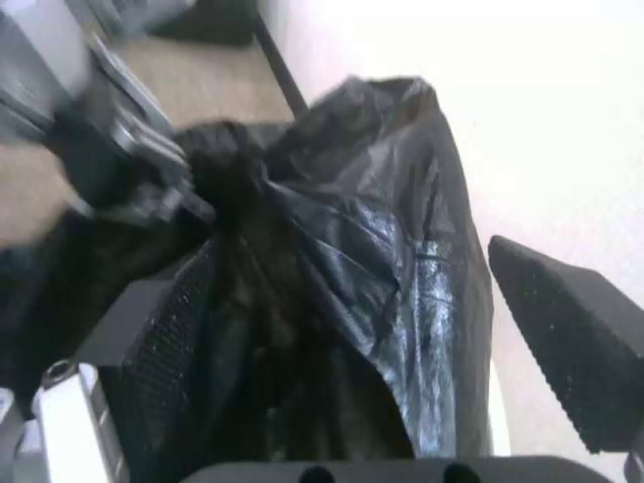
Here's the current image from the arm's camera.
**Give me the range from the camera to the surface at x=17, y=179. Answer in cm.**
56.4 centimeters

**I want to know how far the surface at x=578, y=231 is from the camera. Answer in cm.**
38.2 centimeters

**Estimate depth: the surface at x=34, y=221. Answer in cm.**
53.9 centimeters

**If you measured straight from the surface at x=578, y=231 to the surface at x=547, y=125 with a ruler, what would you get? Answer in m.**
0.101 meters

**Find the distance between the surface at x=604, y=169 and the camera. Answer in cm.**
35.1 centimeters

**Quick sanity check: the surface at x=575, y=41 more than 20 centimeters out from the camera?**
Yes

